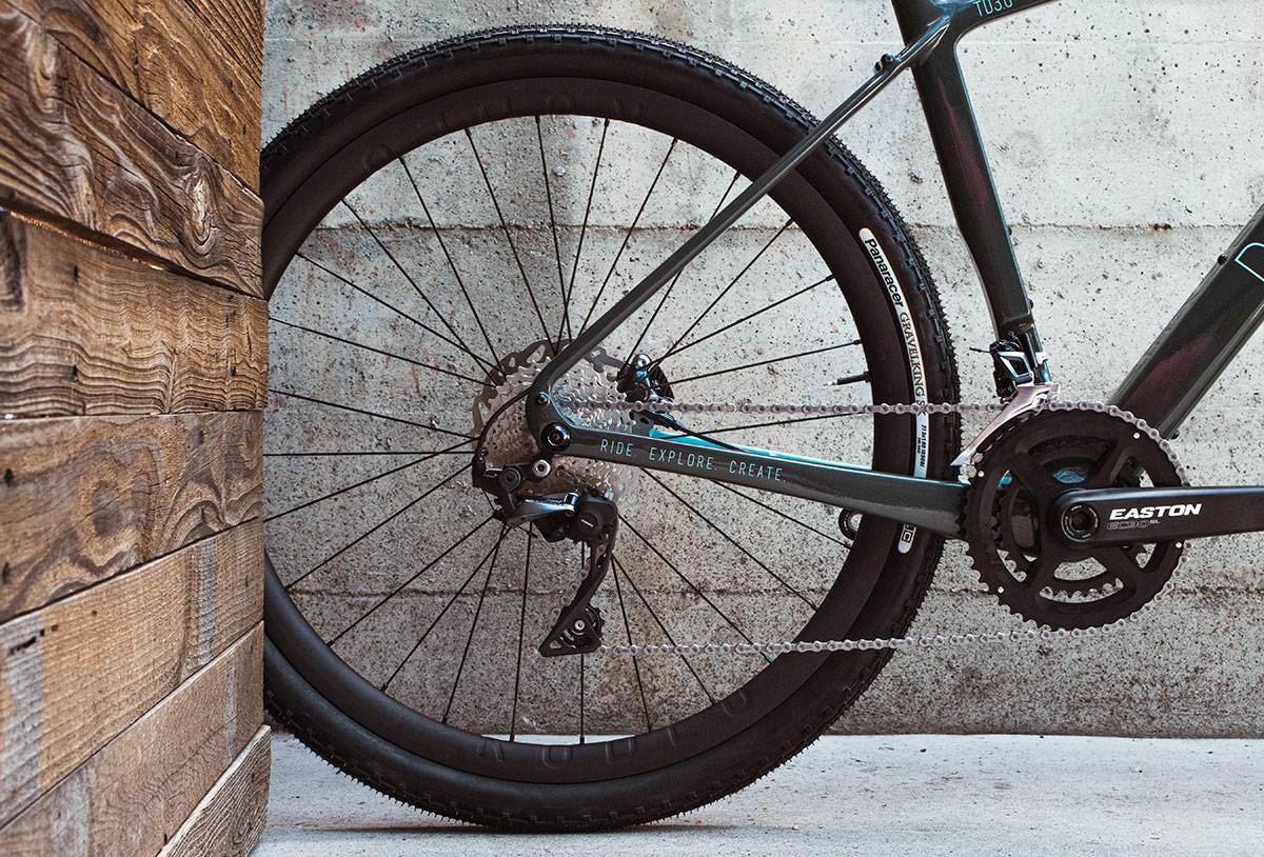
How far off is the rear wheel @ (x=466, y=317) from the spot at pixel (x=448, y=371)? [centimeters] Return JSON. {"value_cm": 5.6}
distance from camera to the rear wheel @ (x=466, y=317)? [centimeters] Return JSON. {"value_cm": 160.3}
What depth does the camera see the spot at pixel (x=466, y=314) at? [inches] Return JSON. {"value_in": 63.1}
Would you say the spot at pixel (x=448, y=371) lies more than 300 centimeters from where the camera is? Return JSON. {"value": false}
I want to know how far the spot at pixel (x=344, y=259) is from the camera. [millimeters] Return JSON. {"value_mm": 1603}
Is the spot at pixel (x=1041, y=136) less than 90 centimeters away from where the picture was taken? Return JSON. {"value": false}
